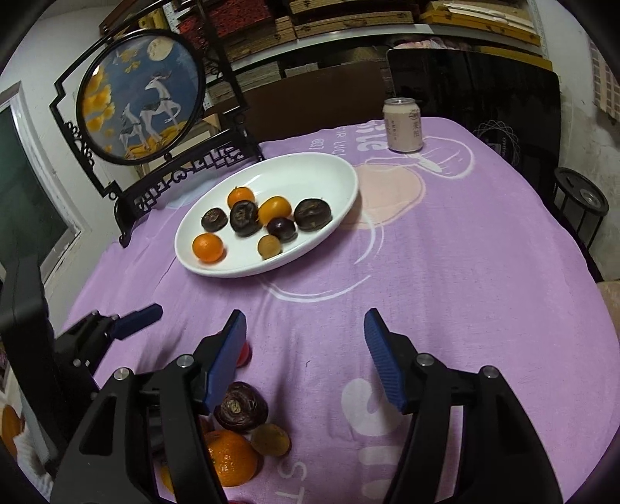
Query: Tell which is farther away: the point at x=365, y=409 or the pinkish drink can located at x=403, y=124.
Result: the pinkish drink can located at x=403, y=124
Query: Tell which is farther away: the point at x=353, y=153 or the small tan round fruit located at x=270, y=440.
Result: the point at x=353, y=153
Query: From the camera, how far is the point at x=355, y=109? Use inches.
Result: around 36.3 inches
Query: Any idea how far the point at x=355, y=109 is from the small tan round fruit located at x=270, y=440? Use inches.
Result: around 44.8 inches
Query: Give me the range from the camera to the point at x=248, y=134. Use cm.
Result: around 44.0 centimeters
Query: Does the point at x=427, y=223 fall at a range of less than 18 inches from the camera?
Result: yes
